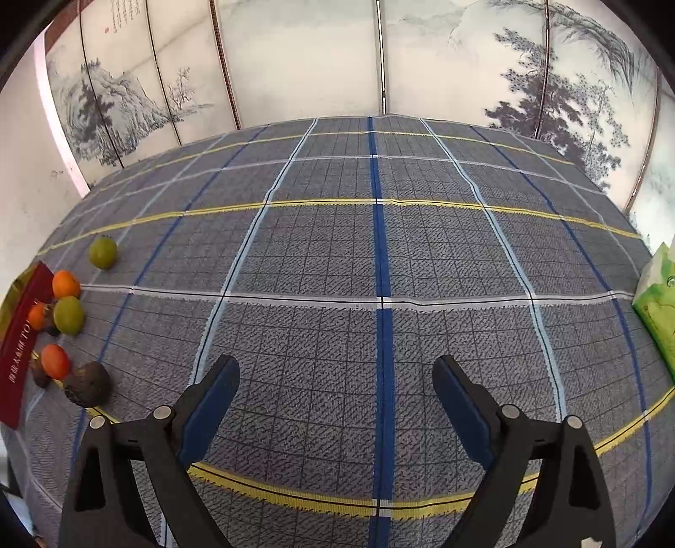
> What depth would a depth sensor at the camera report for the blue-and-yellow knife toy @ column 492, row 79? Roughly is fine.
I don't see the blue-and-yellow knife toy anywhere in the frame.
> Can the camera see the grey-blue plaid cloth right now? Reply YES or NO.
YES
> Compute the depth of the spot at column 268, row 189 in camera coordinates. Roughly is fine.
about 25 centimetres
> quick check: the spot at column 303, row 390 or the spot at column 184, row 123 closer to cam?
the spot at column 303, row 390
